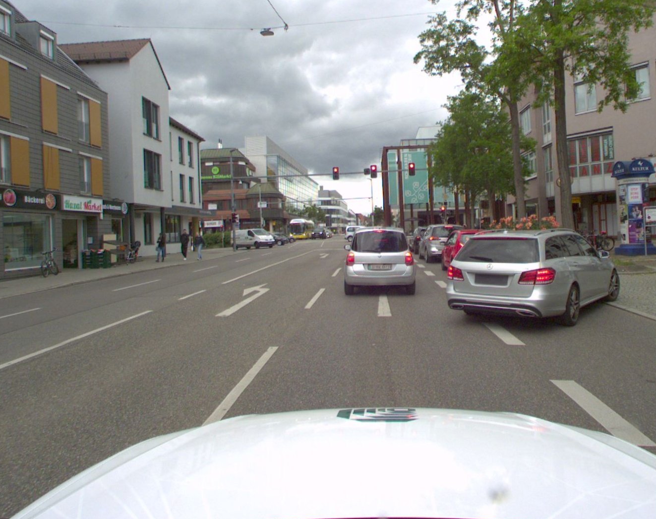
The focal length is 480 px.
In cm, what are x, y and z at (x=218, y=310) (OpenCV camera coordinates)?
(-200, 92, 936)

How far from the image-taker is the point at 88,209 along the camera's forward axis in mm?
23742

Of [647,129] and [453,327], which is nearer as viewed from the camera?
[453,327]

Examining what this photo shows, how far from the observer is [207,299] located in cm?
1087

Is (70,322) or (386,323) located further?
(70,322)

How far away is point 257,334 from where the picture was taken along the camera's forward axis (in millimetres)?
7082

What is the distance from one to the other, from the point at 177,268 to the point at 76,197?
17.8 feet

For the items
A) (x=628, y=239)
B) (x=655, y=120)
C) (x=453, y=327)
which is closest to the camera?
(x=453, y=327)

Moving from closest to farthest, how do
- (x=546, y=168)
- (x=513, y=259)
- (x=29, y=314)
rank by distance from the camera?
1. (x=513, y=259)
2. (x=29, y=314)
3. (x=546, y=168)

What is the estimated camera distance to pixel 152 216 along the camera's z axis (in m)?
36.8

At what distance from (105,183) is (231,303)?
61.1 feet

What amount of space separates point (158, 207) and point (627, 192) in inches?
1099

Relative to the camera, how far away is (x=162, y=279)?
16775mm

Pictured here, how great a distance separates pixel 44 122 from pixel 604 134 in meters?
30.9

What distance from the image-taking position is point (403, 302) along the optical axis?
9908 millimetres

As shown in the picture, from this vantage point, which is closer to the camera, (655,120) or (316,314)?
(316,314)

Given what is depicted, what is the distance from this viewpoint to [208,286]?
13.6m

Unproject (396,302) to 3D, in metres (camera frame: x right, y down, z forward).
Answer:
(1.45, 0.85, 9.76)

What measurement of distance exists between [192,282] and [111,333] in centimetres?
725

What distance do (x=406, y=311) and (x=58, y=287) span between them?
12951 mm

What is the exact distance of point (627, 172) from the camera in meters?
19.4

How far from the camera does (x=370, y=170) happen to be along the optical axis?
38.1 m

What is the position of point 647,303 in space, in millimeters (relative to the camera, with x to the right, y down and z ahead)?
(6216, 835, 8862)
